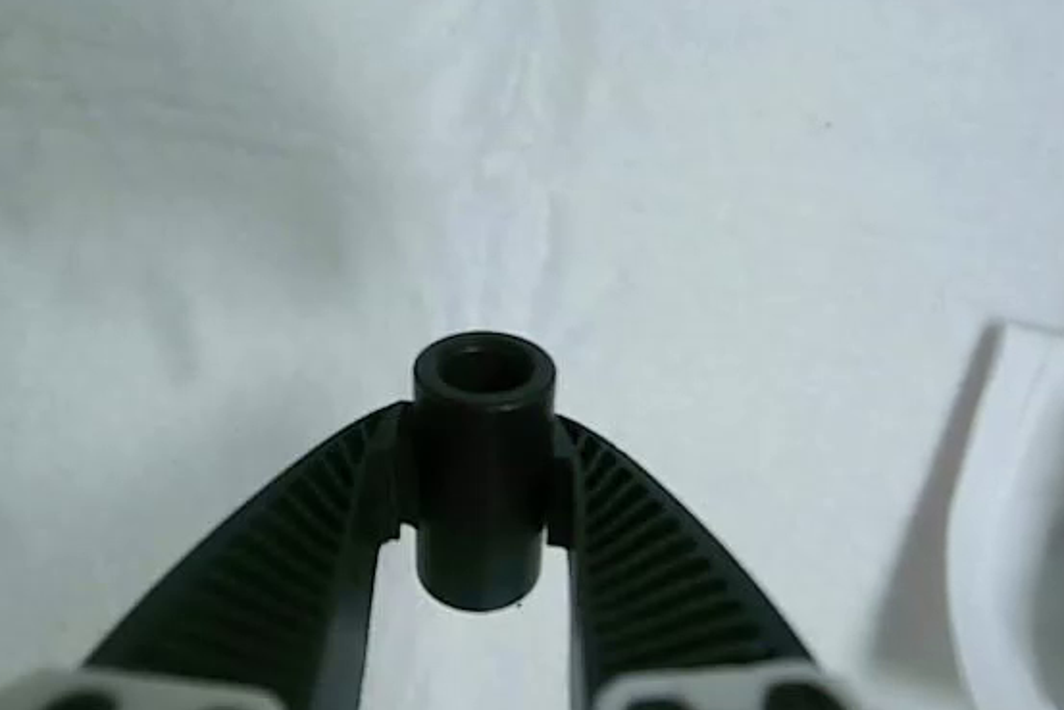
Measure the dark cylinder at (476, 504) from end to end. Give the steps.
Physical size ~ 4.2 cm
Edges: (470, 608), (486, 333)
Size in the image = sqrt((486 - 470)**2 + (608 - 333)**2) = 275 px
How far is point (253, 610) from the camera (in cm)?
8.9
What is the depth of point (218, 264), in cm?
17.0
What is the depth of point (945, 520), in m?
0.194
